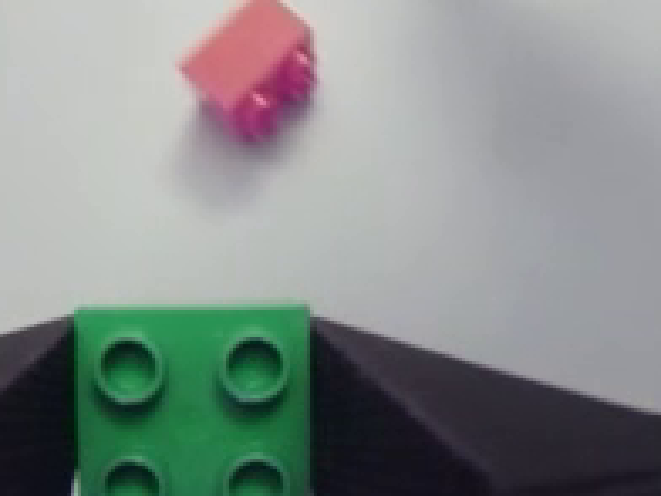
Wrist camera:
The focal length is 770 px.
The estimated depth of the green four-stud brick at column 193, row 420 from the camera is 101 mm.
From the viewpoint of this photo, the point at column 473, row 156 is 221 mm away.
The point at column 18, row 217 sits 217 mm from the camera.
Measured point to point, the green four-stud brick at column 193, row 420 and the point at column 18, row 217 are 142 mm apart.
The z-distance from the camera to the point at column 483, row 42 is 226 mm.
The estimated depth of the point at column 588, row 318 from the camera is 215 mm.
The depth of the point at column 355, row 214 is 218 mm.
